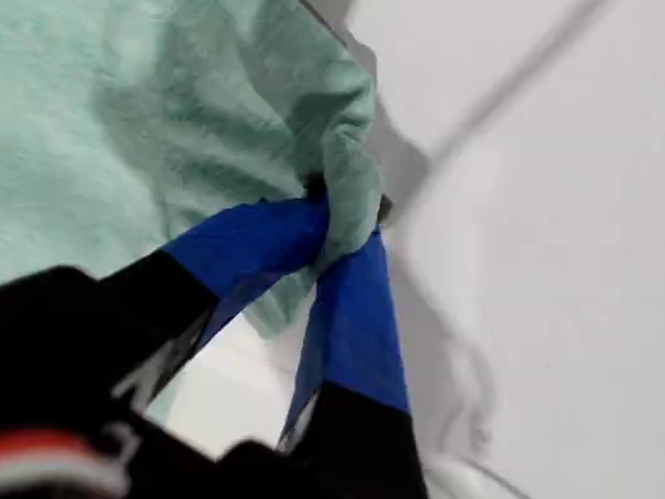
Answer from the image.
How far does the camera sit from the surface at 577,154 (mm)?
187 millimetres

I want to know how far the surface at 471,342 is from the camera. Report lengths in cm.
22.7 centimetres

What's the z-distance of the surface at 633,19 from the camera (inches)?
6.6 inches

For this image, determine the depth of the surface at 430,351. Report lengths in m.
0.235 metres

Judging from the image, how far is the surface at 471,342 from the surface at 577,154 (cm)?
7.7 centimetres

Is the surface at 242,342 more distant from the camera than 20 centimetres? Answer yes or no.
Yes

